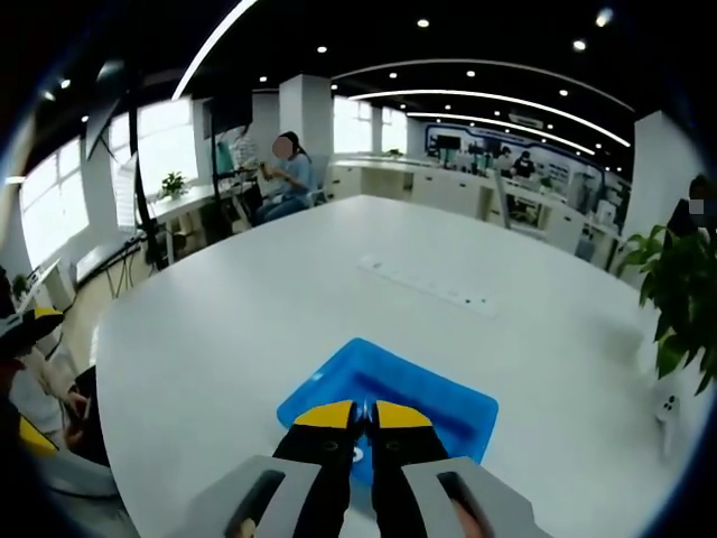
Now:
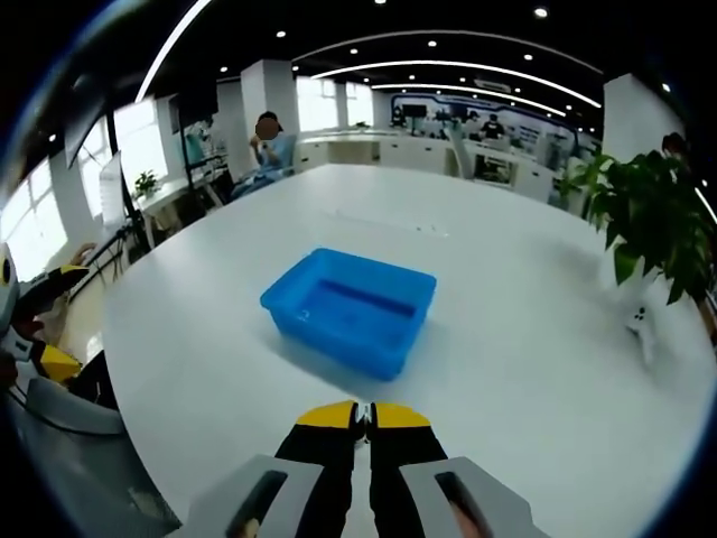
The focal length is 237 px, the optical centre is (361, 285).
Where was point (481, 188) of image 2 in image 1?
[523, 243]
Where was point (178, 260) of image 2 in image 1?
[186, 294]
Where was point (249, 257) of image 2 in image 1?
[265, 313]
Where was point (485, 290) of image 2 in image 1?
[532, 392]
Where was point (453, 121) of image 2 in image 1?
[485, 156]
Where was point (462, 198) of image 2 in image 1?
[506, 257]
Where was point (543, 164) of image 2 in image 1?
[574, 207]
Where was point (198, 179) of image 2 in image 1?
[226, 190]
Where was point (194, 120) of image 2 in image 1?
[226, 128]
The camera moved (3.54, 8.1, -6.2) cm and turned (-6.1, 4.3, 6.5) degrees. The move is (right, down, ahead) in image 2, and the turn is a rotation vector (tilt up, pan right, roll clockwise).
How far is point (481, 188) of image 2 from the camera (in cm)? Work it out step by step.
In image 1: (523, 243)
Lens distortion: too large to triangulate
Depth ~ 73.5 cm
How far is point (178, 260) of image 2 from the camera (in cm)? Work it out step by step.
In image 1: (186, 294)
Lens distortion: too large to triangulate
Depth ~ 43.9 cm
